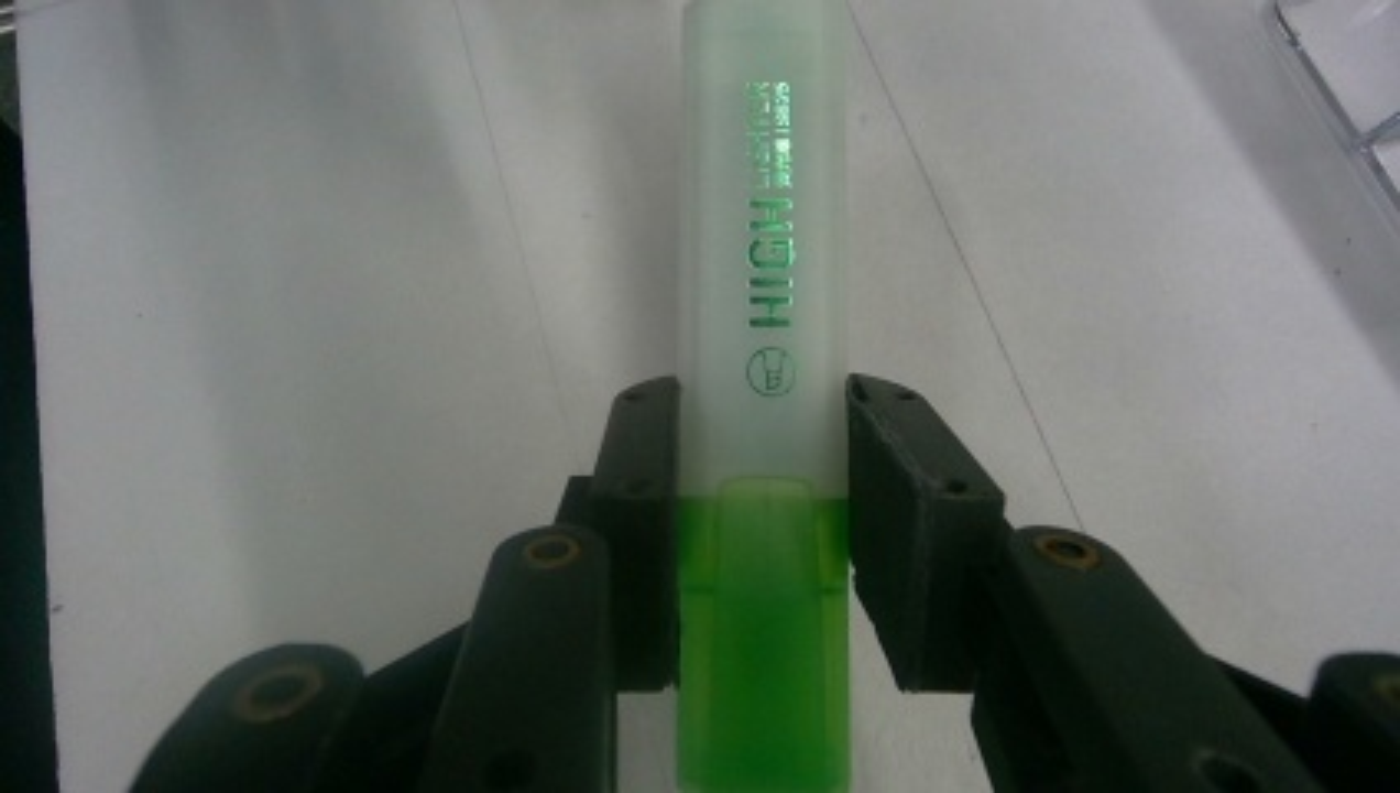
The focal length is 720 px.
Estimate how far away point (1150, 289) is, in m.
0.153
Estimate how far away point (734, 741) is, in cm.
7.9
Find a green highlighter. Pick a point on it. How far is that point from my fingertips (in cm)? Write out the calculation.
Where the fingertips would meet: pixel (755, 451), depth ~ 11.2 cm
Green highlighter: pixel (764, 685), depth ~ 7.9 cm
Ahead = object depth - fingertip depth = 7.9 - 11.2 = -3.3 cm
Right of the fingertips ~ -0.2 cm
Down from the fingertips ~ 2.4 cm
Total distance = sqrt(ahead**2 + right**2 + down**2) = sqrt((-3.3)**2 + (-0.2)**2 + 2.4**2) = 4.1 cm
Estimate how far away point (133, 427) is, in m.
0.150
